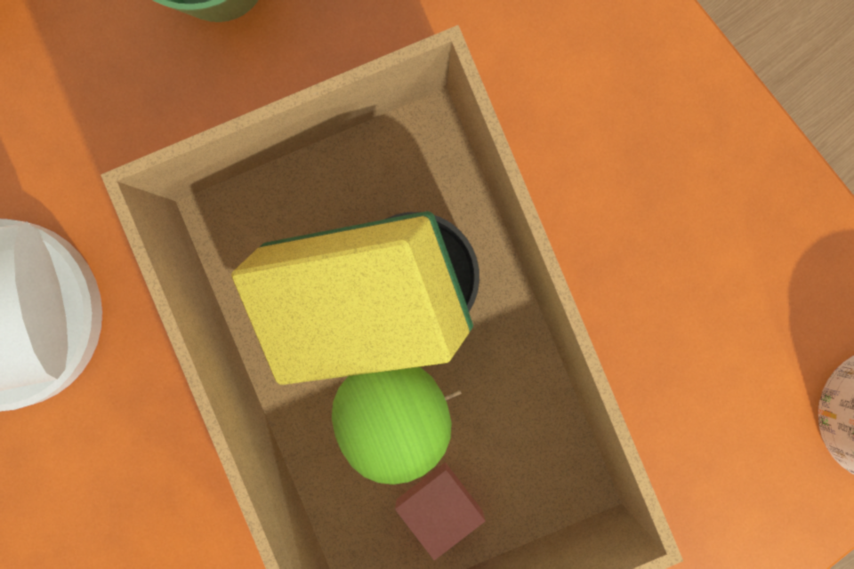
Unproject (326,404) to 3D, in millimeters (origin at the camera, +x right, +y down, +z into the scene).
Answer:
(-64, 77, 881)

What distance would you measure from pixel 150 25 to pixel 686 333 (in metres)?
0.40

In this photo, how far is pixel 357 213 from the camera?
88.1 cm

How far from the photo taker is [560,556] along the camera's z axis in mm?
805

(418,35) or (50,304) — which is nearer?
(50,304)

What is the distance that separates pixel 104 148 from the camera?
884mm

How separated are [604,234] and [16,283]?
1.193ft

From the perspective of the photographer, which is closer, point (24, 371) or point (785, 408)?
point (24, 371)

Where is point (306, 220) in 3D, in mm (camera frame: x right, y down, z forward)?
(-77, -40, 881)

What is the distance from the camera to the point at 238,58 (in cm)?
88.4

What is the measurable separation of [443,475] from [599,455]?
0.11m

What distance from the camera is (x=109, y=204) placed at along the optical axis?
0.88 metres

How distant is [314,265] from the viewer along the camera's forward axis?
746 millimetres

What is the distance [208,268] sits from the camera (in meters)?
0.88

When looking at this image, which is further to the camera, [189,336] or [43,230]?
[43,230]

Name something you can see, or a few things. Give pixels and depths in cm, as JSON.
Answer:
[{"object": "cube", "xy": [439, 511], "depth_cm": 84.1}]

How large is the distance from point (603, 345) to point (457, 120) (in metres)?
0.17

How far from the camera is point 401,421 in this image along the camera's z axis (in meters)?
0.75
